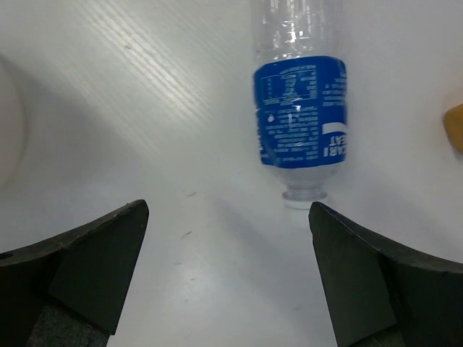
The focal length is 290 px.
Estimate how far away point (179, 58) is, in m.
0.229
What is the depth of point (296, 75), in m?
0.170
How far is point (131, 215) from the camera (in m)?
0.129
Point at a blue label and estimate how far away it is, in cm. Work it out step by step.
Pixel: (301, 90)
Edge pixels: (299, 59), (305, 167)
Apparent size = √((305 - 299)² + (167 - 59)²) = 108 px
Real size ≈ 6.6 cm
Distance = focal length × real size / apparent size = 290 × 6.6 / 108 = 17.7 cm
